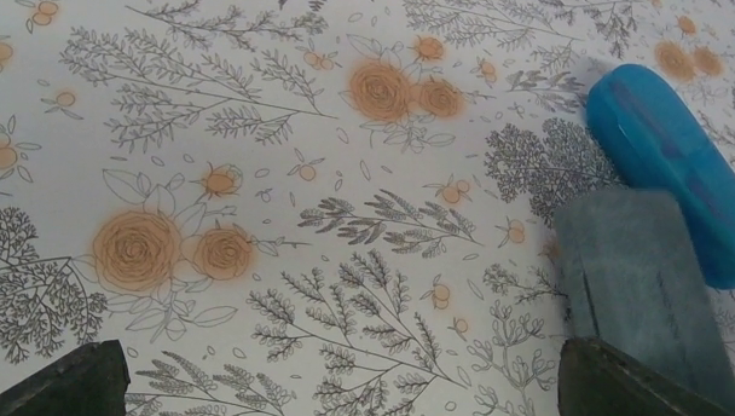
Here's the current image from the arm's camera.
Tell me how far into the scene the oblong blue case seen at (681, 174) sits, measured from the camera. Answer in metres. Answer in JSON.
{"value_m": 0.344}
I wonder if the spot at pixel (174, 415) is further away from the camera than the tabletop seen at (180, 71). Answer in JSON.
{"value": false}
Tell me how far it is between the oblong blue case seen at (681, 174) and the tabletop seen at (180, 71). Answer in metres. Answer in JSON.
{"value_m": 0.314}
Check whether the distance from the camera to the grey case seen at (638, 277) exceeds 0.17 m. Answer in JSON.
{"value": true}
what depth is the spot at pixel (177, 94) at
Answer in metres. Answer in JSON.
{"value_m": 0.278}
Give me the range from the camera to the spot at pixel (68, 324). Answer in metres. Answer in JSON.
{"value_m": 0.223}
